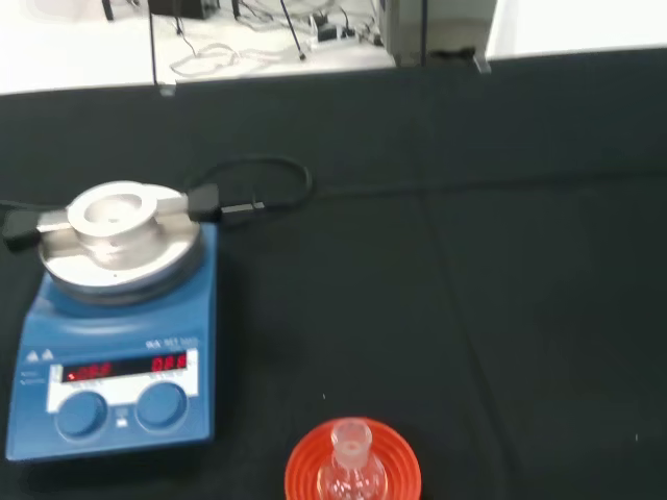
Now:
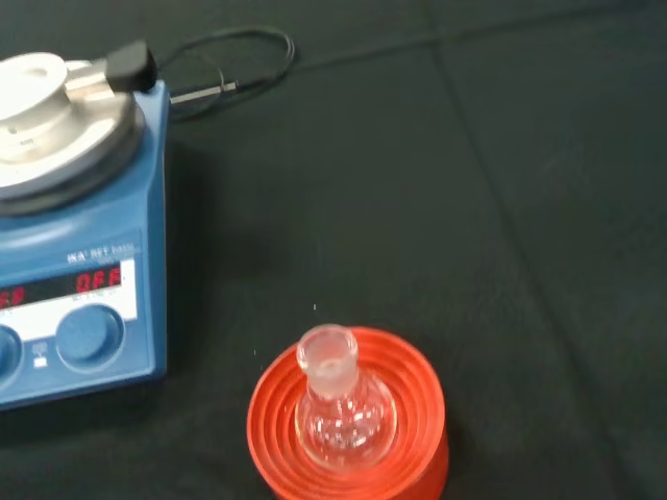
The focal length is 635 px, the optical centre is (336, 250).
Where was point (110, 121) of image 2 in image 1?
[185, 242]
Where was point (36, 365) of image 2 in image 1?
[119, 424]
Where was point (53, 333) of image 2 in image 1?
[134, 402]
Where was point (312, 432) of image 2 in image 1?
[332, 492]
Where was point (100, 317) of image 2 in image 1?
[173, 392]
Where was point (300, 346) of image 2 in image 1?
[333, 431]
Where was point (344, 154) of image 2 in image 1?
[349, 276]
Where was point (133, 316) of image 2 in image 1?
[195, 393]
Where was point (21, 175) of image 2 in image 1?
[117, 278]
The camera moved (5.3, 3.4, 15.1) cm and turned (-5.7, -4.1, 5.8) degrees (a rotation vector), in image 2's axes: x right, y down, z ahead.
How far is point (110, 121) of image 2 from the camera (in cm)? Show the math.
In image 1: (185, 242)
Lens distortion: small
Corrected for the turn = (185, 242) rotated by (5.7, 4.1, -5.8) degrees = (228, 192)
Parallax in x = 228 - 110 = 118 px
Pixels from centre = 228 - 336 = -108 px
Depth = (focal length × move right - pixels from centre × move ahead) / parallax = (635 × 5.3 - (-108) × 15.1) / 118 = (3365.5 - (-1630.8)) / 118 = 4996.3 / 118 = 42.3 cm
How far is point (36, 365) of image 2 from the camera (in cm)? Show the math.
In image 1: (119, 424)
Lens distortion: small
Corrected for the turn = (119, 424) rotated by (5.7, 4.1, -5.8) degrees = (188, 373)
Parallax in x = 188 - 36 = 152 px
Pixels from centre = 188 - 336 = -148 px
Depth = (focal length × move right - pixels from centre × move ahead) / parallax = (635 × 5.3 - (-148) × 15.1) / 152 = (3365.5 - (-2234.8)) / 152 = 5600.3 / 152 = 36.8 cm
